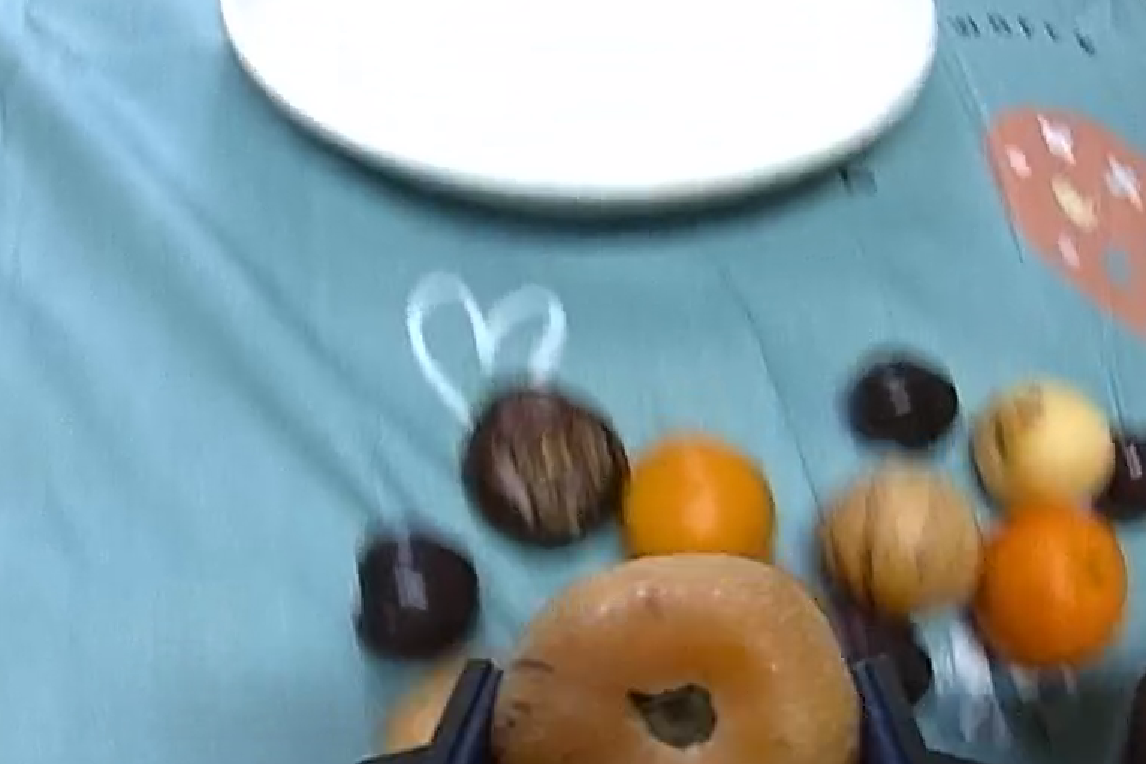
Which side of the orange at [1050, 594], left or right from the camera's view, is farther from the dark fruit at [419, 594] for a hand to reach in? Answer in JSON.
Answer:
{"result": "right"}
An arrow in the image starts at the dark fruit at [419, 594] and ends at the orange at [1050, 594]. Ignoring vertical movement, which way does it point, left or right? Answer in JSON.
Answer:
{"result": "right"}
